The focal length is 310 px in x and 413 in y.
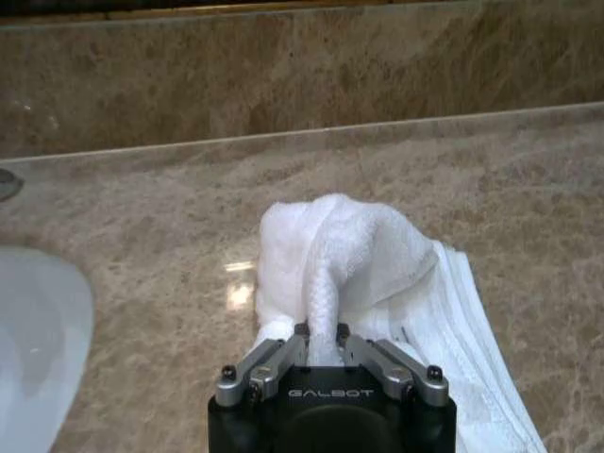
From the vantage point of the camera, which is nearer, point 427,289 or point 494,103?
point 427,289

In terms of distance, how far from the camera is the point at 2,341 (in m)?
0.239

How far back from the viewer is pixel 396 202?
0.341 m

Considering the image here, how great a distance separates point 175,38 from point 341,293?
32.5cm

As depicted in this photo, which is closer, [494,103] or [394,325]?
[394,325]

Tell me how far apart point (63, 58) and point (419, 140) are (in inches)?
18.01

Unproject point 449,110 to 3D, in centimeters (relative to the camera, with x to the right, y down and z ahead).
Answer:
(21.9, -13.7, 46.3)

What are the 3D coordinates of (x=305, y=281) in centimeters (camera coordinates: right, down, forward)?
(0.0, 2.5, 20.0)

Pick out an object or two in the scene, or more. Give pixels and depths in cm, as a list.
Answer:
- towel [363, 249]: 20.3 cm

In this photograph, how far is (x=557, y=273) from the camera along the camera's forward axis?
0.895 feet

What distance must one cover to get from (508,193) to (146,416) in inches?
15.24

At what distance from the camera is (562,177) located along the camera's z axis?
0.364 meters

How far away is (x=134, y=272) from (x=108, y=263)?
3.1 cm

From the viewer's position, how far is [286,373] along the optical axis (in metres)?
0.138

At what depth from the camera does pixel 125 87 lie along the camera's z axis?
38.8 centimetres

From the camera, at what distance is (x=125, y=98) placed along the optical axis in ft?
1.294

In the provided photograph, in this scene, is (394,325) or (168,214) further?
(168,214)

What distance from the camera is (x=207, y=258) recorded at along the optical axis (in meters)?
0.292
